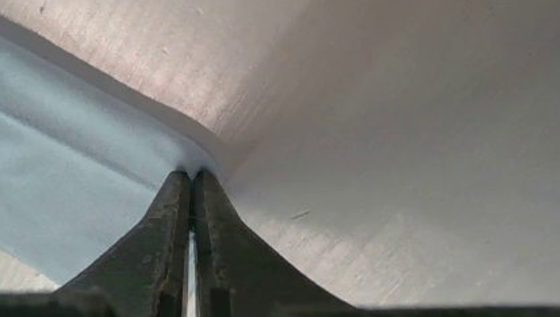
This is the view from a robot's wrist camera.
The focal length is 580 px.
Depth-wise, the point at (x=2, y=254) exceeds the point at (x=114, y=71) by 31 millimetres.
Relative to the camera, the point at (x=551, y=291) sits at a depth of 146 millimetres.
Of the point at (x=129, y=268) and the point at (x=405, y=54), the one farther from the camera is the point at (x=405, y=54).
The point at (x=153, y=54) is at a depth of 139 millimetres.
The point at (x=406, y=138) appears at a camera distance of 137 millimetres.
The Euclidean distance from the point at (x=2, y=254) to the point at (x=406, y=138) measures 126 millimetres.
